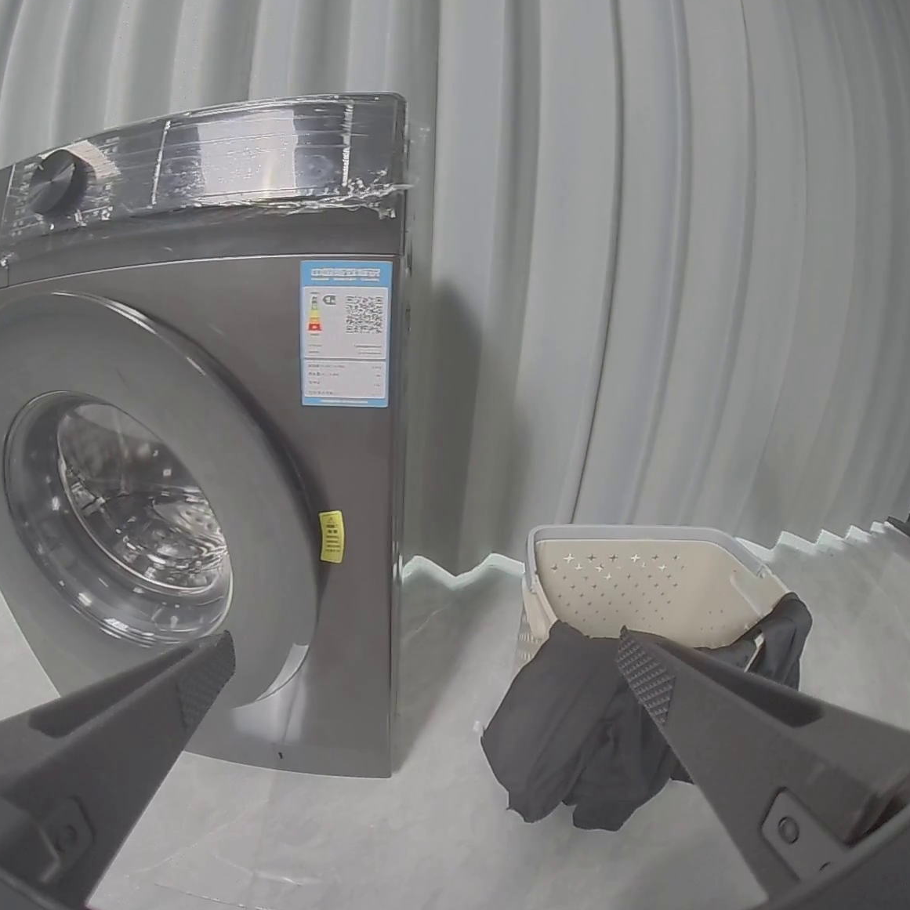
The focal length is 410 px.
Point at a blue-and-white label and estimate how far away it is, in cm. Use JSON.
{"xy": [347, 335], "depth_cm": 29.9}
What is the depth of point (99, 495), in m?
0.447
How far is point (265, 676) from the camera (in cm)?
36.6
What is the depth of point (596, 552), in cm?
63.5
